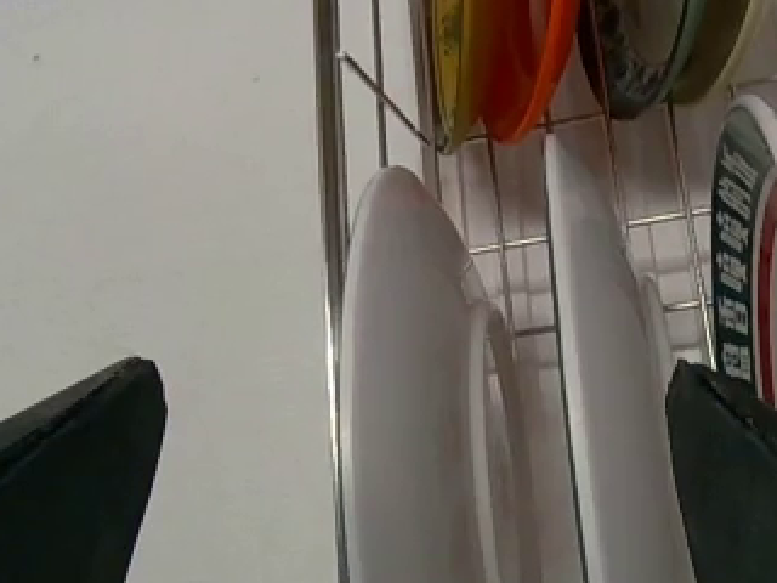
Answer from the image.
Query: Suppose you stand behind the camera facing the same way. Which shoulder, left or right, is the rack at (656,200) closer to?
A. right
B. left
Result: A
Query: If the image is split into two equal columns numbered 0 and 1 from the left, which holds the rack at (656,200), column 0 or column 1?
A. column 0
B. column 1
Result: B
